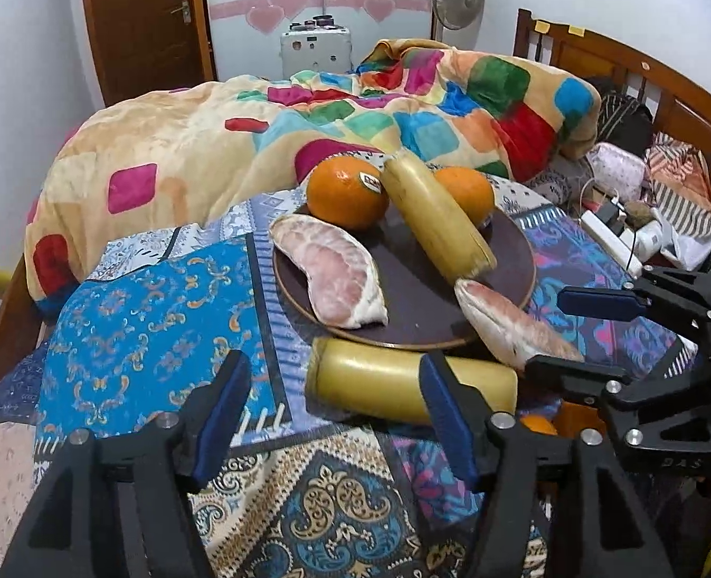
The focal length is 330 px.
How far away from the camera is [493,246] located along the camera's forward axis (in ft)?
0.796

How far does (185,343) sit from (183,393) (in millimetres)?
38

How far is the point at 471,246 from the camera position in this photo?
18.8 centimetres

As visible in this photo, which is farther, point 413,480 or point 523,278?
point 523,278

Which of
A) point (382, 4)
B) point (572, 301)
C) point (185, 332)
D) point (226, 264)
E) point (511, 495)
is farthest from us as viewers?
point (382, 4)

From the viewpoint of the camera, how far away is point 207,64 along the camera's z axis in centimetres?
136.7

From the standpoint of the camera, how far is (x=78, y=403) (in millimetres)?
153

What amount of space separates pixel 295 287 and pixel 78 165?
1.805 ft

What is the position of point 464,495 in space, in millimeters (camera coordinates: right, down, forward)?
(55, 102, 130)

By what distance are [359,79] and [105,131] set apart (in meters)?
0.754

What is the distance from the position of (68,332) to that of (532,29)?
6.133 feet

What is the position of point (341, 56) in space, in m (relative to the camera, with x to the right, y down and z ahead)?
(-0.052, -1.155, 1.315)

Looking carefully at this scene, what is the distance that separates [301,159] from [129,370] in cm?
32.6

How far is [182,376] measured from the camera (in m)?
0.177

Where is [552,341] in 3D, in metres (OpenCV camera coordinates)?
(0.102, 0.028, 0.145)

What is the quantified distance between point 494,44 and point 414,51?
3.517 feet

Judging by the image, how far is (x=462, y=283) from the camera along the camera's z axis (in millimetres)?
165

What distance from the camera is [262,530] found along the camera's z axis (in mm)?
120

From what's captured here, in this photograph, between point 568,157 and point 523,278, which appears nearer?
point 523,278

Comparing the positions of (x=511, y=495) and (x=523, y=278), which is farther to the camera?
(x=523, y=278)

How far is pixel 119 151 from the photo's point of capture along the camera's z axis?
1.370 feet

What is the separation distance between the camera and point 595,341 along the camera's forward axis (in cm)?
18.8

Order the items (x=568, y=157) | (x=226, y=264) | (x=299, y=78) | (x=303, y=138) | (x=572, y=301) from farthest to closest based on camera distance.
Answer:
(x=299, y=78)
(x=568, y=157)
(x=303, y=138)
(x=226, y=264)
(x=572, y=301)
